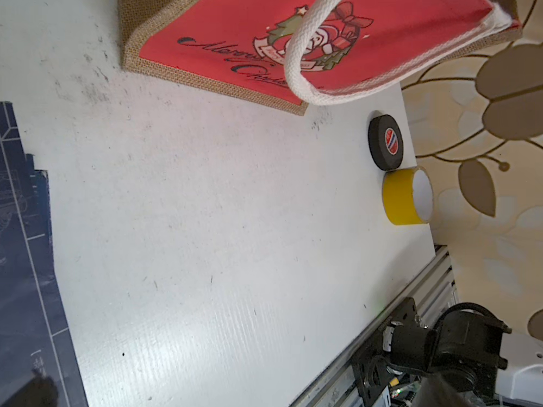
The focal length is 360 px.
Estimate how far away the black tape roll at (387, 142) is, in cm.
56.3
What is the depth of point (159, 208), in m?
0.327
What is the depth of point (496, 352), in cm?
43.9
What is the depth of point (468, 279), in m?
0.754
